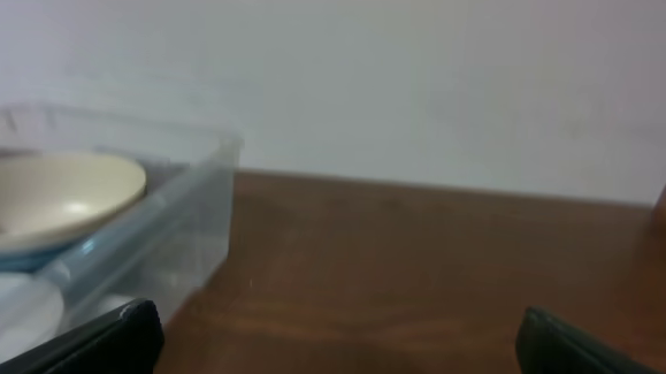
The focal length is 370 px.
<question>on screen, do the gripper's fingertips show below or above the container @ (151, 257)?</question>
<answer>below</answer>
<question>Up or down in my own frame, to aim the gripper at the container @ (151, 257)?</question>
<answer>down</answer>
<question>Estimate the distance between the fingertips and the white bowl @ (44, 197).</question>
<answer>42.7 cm</answer>
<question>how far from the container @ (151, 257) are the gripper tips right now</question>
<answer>22.0 cm</answer>
